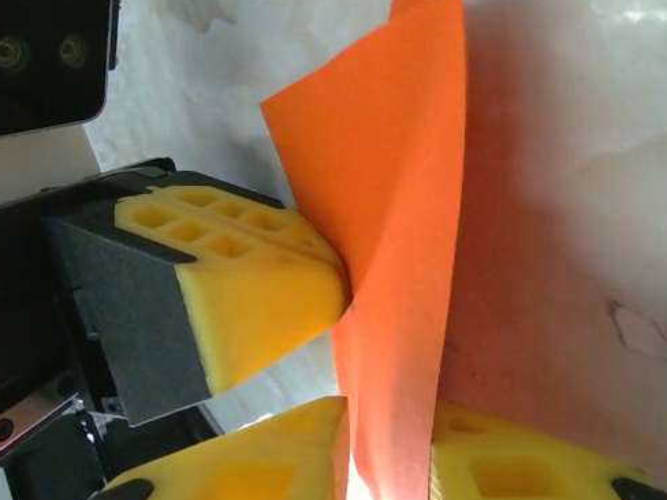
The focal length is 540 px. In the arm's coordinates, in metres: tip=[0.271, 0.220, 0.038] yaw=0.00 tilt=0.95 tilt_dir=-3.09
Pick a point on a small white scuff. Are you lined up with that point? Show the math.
Small white scuff: at (643, 336)
Going straight down, the gripper lands at: (496, 357)
Offset right in the image: about 0.026 m
Offset up in the image: about 0.023 m
Image right, in the arm's axes = (cos(yaw), sin(yaw)) = (cos(0.00), sin(0.00)) = (1.000, 0.000)
Image up, in the arm's axes = (-sin(yaw), cos(yaw)) = (0.000, 1.000)
Move = offset right * image right + offset up * image up = 0.026 * (1.000, 0.000) + 0.023 * (0.000, 1.000) = (0.026, 0.023) m
Target = tip + move = (0.271, 0.220) + (0.026, 0.023) = (0.297, 0.243) m
Length of the move = sqrt(0.026^2 + 0.023^2) = 0.035 m
Lined up (within 0.02 m)? 0.035 >= 0.02, so no
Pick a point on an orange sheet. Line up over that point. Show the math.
Orange sheet: at (369, 131)
Going straight down, the gripper lands at: (496, 357)
Offset right in the image: about -0.030 m
Offset up in the image: about 0.041 m
Image right, in the arm's axes = (cos(yaw), sin(yaw)) = (cos(0.00), sin(0.00)) = (1.000, 0.000)
Image up, in the arm's axes = (-sin(yaw), cos(yaw)) = (0.000, 1.000)
Move = offset right * image right + offset up * image up = -0.030 * (1.000, 0.000) + 0.041 * (0.000, 1.000) = (-0.030, 0.041) m
Target = tip + move = (0.271, 0.220) + (-0.030, 0.041) = (0.241, 0.261) m
Length of the move = sqrt((-0.030)^2 + 0.041^2) = 0.051 m
Lined up to begin with (within 0.02 m)? 0.051 >= 0.02, so no
